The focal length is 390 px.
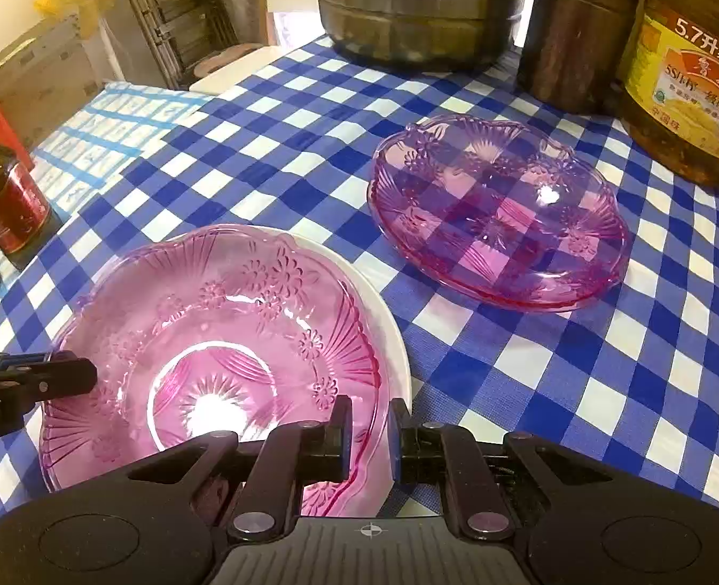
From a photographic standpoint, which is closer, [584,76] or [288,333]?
[288,333]

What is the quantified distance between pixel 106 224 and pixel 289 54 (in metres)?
0.322

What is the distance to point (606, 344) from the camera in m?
0.215

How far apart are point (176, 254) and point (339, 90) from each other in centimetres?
27.4

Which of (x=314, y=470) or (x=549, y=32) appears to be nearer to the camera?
(x=314, y=470)

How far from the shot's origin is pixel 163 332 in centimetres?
21.7

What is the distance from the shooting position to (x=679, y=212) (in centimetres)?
27.7

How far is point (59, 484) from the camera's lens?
13.9cm

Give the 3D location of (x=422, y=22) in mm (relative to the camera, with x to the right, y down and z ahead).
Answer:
(65, -293, 357)

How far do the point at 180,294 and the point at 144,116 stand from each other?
1048 millimetres

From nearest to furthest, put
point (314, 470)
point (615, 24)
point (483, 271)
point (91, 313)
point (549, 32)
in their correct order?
point (314, 470) < point (91, 313) < point (483, 271) < point (615, 24) < point (549, 32)

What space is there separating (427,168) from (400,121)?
74mm

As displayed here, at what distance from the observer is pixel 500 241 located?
268 mm

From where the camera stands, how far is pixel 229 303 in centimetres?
22.4

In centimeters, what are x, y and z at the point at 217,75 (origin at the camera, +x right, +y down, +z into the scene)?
(-49.0, -74.8, 116.8)

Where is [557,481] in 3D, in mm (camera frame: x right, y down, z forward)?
(37, 35, 62)

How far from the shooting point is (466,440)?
3.32 inches

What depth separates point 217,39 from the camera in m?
1.787

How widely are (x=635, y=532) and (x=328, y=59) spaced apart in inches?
20.62

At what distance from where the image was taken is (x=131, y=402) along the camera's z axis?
0.197 m

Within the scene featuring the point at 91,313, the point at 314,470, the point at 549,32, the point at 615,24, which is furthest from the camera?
the point at 549,32

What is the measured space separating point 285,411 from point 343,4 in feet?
1.404

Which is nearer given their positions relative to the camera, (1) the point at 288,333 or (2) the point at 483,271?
(1) the point at 288,333
